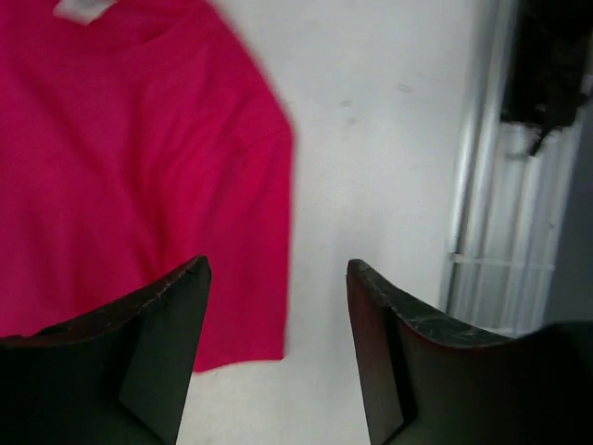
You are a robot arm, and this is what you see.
[request] The gripper needs to line up with the t-shirt seen at [120, 167]; what side-to-side move does that take? Round it.
[reply] Left: 0.13 metres.
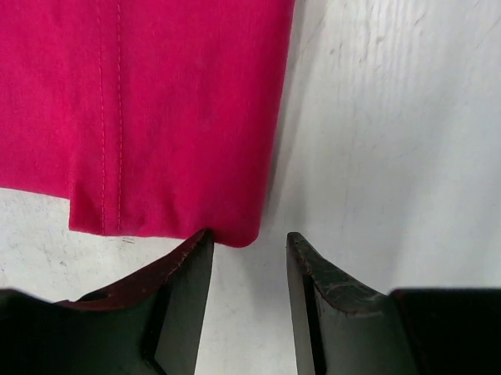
[request] The gripper needs to line up with the pink t-shirt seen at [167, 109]; what side-to-side move does that take? Round it.
[reply] Left: 0.03 metres.
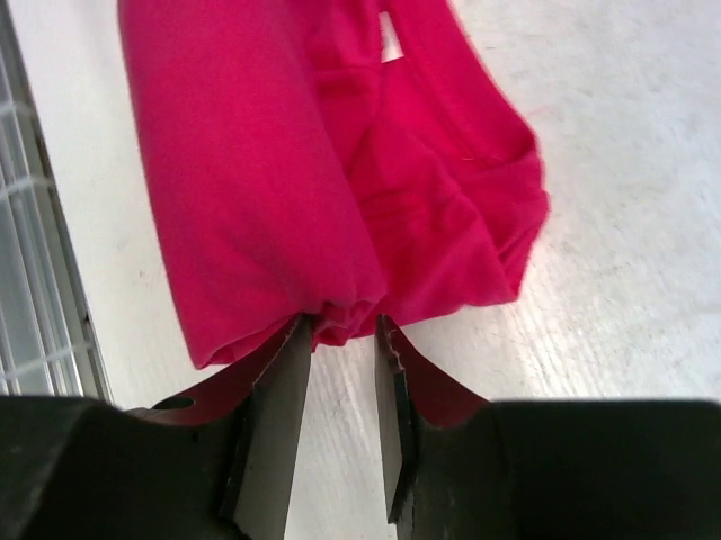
[request] The gripper needs to line up with the shirt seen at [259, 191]; what side-to-side move does that take? Round it.
[reply] Left: 0.03 metres.
